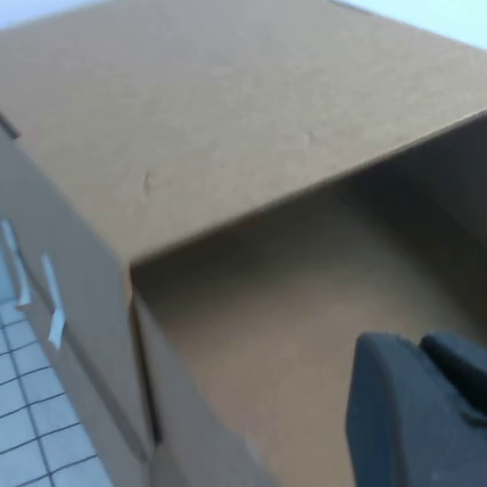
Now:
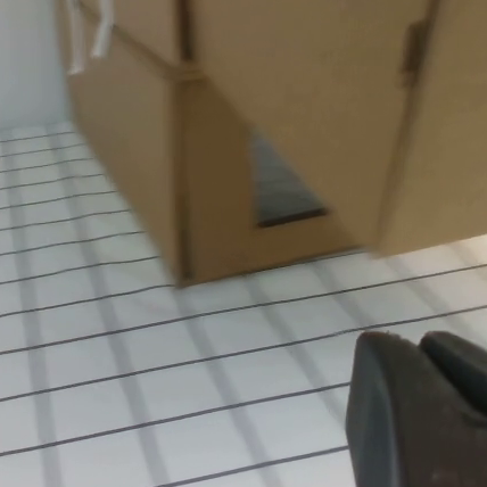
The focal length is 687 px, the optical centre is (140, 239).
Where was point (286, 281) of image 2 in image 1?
out of view
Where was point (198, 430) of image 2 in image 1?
out of view
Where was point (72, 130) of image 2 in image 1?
[22, 317]
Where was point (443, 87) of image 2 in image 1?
out of view
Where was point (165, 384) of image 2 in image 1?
out of view
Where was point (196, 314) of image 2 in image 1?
out of view
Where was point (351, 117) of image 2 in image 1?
out of view
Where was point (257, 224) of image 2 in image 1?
out of view
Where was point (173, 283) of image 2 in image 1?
out of view
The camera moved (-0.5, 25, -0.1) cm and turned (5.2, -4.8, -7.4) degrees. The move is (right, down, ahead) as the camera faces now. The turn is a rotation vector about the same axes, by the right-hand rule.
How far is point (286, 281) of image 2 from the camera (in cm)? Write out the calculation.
Same point in image 1: out of view, so can't triangulate
Estimated depth ≈ 45.0 cm
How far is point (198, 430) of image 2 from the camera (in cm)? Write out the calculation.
Same point in image 1: out of view, so can't triangulate
Estimated depth ≈ 34.1 cm
